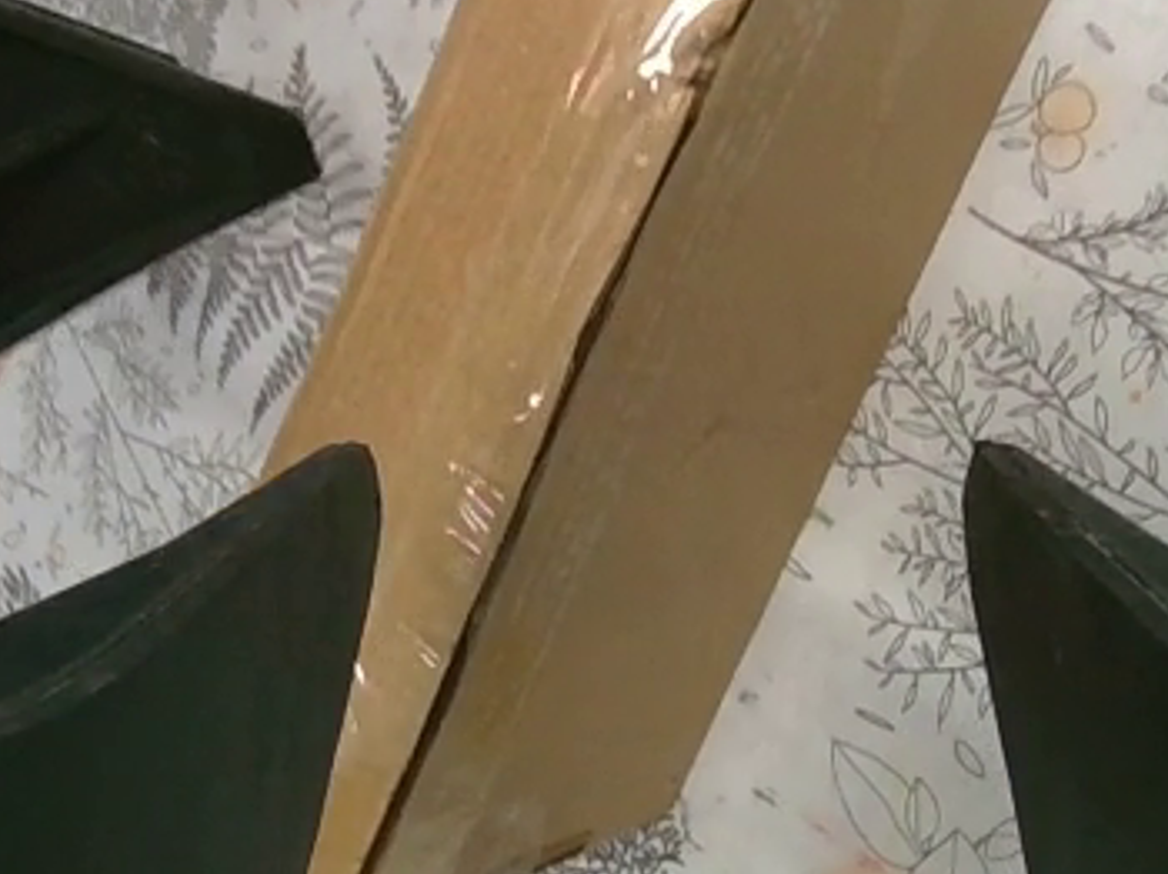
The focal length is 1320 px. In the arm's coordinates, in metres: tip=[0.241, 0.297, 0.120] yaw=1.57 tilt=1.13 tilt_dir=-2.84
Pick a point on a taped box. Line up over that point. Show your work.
Taped box: pixel (682, 161)
Where the gripper would land: (984, 497)
Error right in the picture ≈ -0.007 m
Error up in the picture ≈ 0.041 m
Picture right, in the arm's axes = (cos(yaw), sin(yaw)) = (cos(1.57), sin(1.57)) = (0.001, 1.000)
Picture up, in the arm's axes = (-sin(yaw), cos(yaw)) = (-1.000, 0.001)
Move = error right × picture right + error up × picture up = -0.007 × (0.001, 1.000) + 0.041 × (-1.000, 0.001) = (-0.041, -0.007) m
Target = tip + move = (0.241, 0.297) + (-0.041, -0.007) = (0.200, 0.290) m
Distance to move = √((-0.041)² + (-0.007)²) = 0.042 m
Lined up to begin with (within 0.02 m)? 0.042 ≥ 0.02, so no
